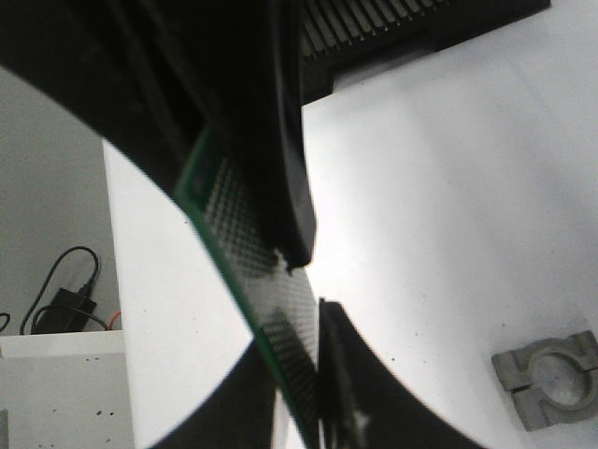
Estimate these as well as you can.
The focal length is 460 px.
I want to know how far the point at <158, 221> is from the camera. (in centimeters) Around 34.7 cm
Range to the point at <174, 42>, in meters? Around 0.070 m
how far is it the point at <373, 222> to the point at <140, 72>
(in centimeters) Around 25.0 cm
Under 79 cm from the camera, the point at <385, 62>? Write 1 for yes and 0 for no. 1
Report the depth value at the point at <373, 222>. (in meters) Around 0.309 m
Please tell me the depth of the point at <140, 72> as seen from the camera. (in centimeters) Around 7.3 cm
